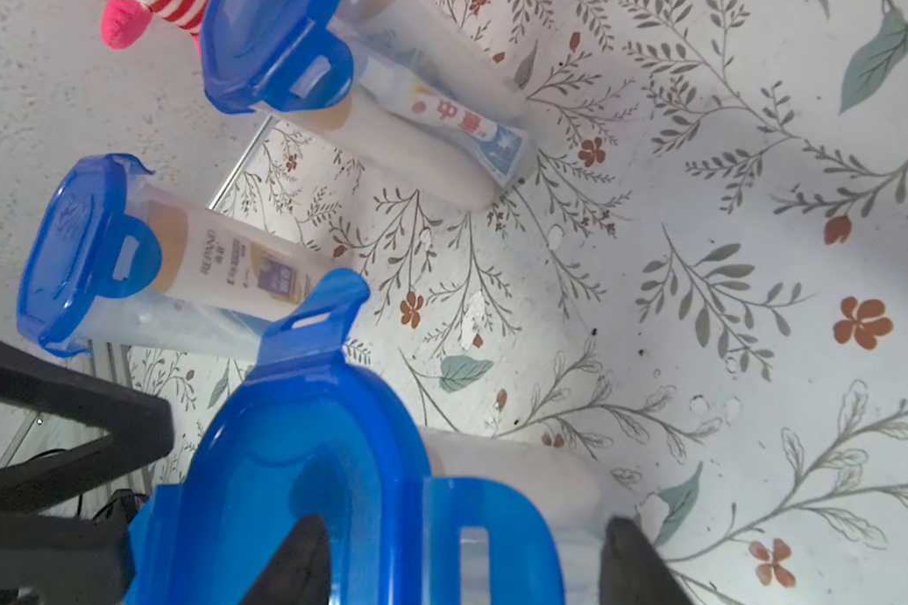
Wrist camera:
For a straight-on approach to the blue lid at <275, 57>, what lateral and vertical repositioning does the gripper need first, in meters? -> Left: 0.065m and up: 0.045m
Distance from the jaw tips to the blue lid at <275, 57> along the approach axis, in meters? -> 0.136m
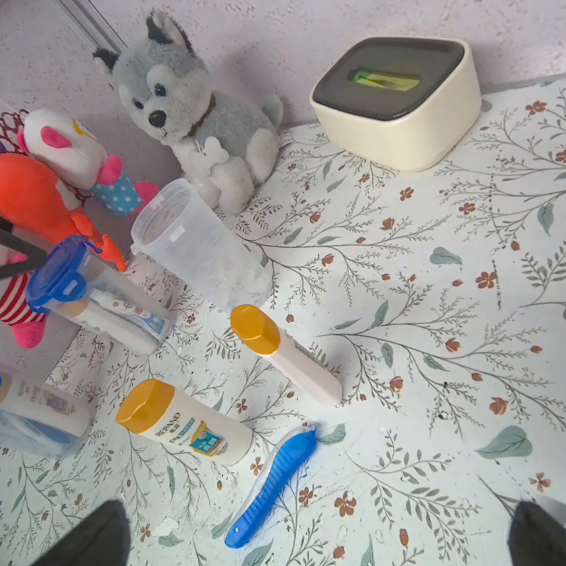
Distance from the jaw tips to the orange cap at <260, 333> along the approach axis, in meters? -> 0.159m
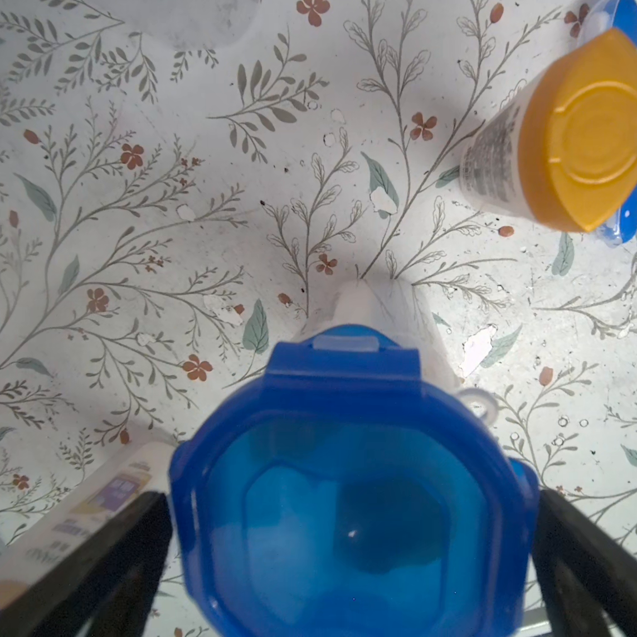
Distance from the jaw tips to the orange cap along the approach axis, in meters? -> 0.038m
